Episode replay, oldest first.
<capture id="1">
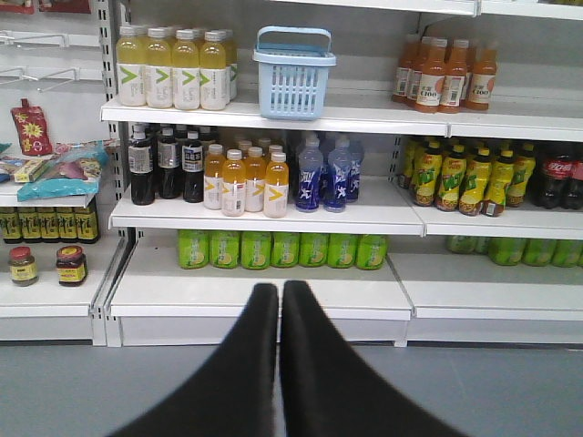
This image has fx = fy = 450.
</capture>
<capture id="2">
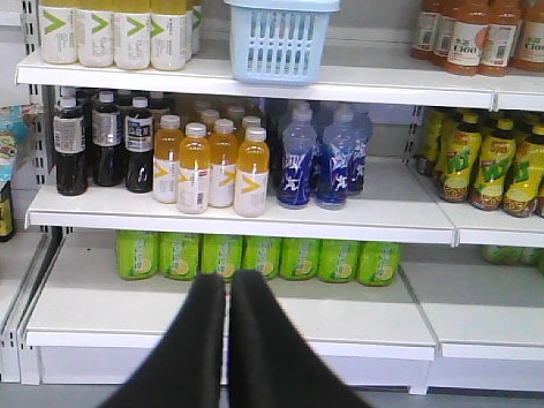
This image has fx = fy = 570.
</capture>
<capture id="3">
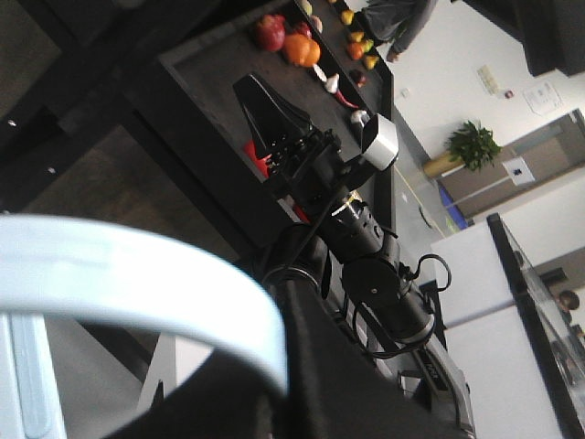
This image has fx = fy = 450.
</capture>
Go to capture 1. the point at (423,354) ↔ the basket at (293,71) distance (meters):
0.95
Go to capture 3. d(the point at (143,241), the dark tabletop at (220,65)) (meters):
1.10
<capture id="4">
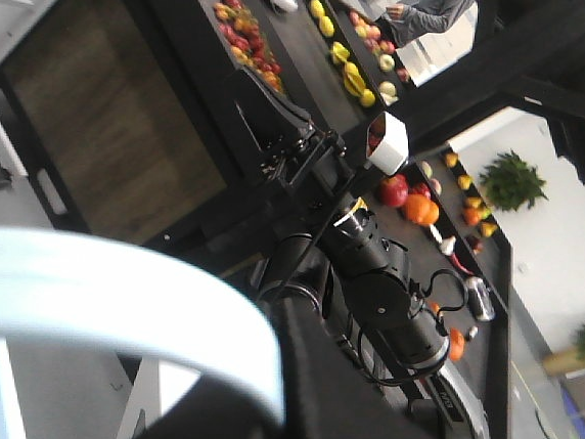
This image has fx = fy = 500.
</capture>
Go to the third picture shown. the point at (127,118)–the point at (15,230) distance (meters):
0.86
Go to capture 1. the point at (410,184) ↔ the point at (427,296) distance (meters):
0.37
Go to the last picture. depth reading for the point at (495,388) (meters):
1.63
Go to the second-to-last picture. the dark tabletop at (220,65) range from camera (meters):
1.11
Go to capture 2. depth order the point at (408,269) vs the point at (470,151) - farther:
point at (408,269)
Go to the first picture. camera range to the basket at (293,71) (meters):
1.06
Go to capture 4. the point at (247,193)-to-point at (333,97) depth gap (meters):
0.78
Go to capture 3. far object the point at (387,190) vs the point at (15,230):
point at (387,190)
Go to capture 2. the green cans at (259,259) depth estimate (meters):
1.40
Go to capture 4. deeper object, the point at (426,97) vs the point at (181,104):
point at (181,104)
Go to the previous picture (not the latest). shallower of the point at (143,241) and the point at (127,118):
point at (143,241)
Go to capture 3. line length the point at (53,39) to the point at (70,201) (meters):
0.35
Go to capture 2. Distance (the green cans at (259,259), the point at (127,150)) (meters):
0.42
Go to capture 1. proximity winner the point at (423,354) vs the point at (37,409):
point at (37,409)
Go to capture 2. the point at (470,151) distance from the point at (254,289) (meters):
1.27
